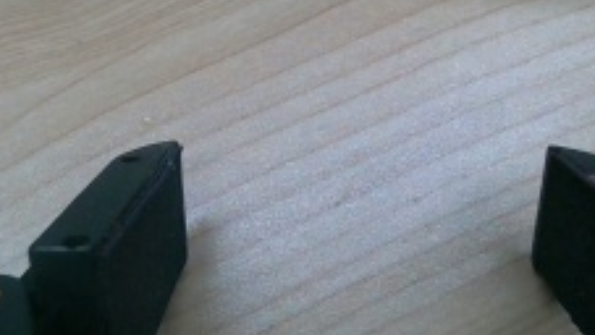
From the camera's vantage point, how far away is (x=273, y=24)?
0.441ft

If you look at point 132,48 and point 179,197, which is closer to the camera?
point 179,197

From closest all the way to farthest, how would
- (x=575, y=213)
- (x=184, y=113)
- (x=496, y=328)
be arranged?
(x=575, y=213) → (x=496, y=328) → (x=184, y=113)

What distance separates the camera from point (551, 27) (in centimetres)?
13.4

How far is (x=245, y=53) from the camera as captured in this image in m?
0.131

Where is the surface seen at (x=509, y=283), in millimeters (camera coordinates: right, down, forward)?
(40, 22, 107)

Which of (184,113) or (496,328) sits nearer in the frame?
(496,328)

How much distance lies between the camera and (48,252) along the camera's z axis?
0.062 metres

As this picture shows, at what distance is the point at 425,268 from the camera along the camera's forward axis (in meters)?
0.108

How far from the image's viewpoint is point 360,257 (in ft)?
0.358

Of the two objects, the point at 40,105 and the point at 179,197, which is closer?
the point at 179,197

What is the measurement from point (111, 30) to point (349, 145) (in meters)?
0.063

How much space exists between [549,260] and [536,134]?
0.032 meters

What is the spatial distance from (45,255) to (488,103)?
0.096 meters

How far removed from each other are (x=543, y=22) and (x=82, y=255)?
11.8 centimetres

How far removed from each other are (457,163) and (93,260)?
79 millimetres

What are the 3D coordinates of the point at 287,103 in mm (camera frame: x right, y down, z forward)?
(-2, -14, 125)

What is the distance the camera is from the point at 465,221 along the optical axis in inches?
4.42

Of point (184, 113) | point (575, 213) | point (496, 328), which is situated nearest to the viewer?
point (575, 213)

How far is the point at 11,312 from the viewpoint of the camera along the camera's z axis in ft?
0.193

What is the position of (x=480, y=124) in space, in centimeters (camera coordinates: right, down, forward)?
(4.0, -0.9, 12.2)

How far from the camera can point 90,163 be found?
0.388 ft

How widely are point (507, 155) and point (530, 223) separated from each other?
0.015m
